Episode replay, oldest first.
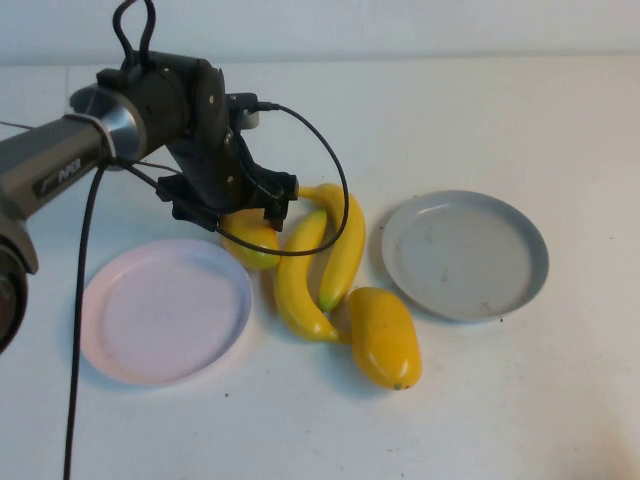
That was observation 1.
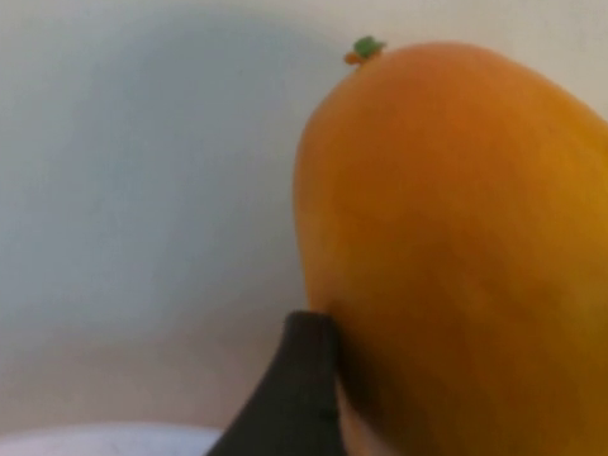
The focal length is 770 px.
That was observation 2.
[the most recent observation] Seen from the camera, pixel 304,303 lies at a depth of 161mm.
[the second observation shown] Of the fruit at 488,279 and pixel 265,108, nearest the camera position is the fruit at 488,279.
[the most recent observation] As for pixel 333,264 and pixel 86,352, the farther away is pixel 86,352.
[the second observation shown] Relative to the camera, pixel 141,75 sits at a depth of 153mm.
